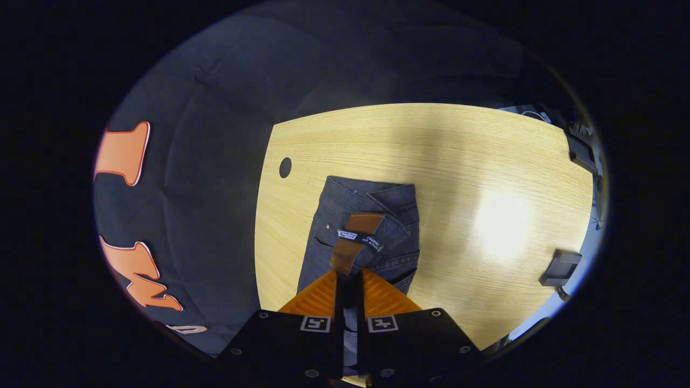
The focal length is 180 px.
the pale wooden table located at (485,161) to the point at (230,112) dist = 56.7 cm
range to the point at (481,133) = 16.2 cm
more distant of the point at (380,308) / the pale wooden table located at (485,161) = the pale wooden table located at (485,161)
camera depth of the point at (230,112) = 33.9 cm
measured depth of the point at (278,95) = 43.3 cm
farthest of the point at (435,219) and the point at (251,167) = the point at (251,167)
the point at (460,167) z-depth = 18.5 cm
